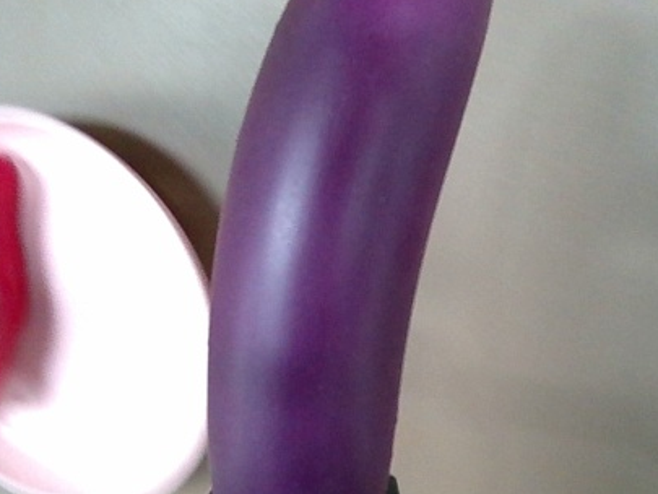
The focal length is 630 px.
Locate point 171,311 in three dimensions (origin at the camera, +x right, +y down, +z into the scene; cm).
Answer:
(-7.2, 3.0, 29.0)

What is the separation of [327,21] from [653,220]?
6.72 inches

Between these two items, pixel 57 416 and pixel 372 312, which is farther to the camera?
pixel 57 416

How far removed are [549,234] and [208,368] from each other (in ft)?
0.53

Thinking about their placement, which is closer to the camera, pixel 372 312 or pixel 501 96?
pixel 372 312

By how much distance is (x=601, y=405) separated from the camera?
239mm

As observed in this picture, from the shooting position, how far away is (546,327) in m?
0.24

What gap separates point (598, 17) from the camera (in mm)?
214

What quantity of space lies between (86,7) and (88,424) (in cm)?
20.1

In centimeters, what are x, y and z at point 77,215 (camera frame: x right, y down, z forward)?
(-11.8, -1.4, 29.9)

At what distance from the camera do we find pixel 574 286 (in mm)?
234

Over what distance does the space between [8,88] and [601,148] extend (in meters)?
0.26

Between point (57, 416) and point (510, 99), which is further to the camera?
point (57, 416)

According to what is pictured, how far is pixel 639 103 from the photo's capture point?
215mm

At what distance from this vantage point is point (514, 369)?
0.25 metres

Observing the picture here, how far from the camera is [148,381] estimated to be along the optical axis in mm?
303

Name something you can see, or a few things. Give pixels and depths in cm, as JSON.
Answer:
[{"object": "eggplant", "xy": [332, 273], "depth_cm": 9.8}]

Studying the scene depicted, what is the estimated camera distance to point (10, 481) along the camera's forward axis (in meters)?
0.33
